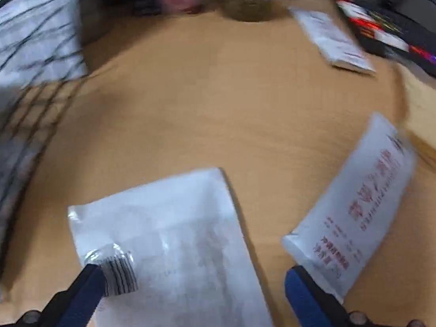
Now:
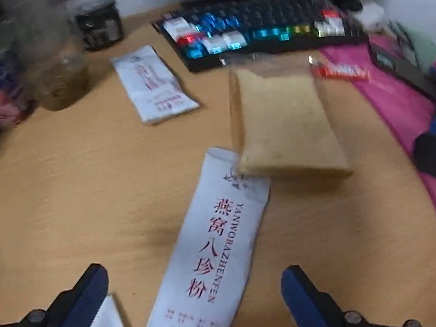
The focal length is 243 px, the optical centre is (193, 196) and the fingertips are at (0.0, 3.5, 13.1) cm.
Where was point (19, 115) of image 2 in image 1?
[191, 8]
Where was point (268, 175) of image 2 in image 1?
[417, 151]
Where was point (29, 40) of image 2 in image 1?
out of view
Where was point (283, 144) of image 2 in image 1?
[432, 132]
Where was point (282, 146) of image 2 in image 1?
[431, 133]
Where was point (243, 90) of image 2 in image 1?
[405, 79]
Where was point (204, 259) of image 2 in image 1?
[367, 188]
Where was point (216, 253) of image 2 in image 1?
[377, 188]
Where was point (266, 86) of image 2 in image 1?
[421, 87]
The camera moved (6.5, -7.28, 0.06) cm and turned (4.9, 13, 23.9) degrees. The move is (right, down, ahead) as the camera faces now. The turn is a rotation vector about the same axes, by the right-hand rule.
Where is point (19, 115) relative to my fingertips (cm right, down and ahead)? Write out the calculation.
Match in image 1: (191, 8)
Lens distortion: too large to triangulate
Estimated depth ≈ 21.8 cm
Right of the camera ≈ -20.2 cm
Down from the camera ≈ -9.4 cm
Offset = (right, down, depth) − fingertips = (-20.2, -9.4, 21.8) − (0.0, 3.5, 13.1) = (-20.2, -12.9, 8.7) cm
Between the fingers? no
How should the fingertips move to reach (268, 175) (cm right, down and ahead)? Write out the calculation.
Match in image 1: (417, 151)
Lens distortion: too large to triangulate
Estimated depth ≈ 16.3 cm
Right of the camera ≈ 5.2 cm
Down from the camera ≈ -1.4 cm
Offset = (right, down, depth) − fingertips = (5.2, -1.4, 16.3) − (0.0, 3.5, 13.1) = (5.2, -4.9, 3.2) cm
Between the fingers? no
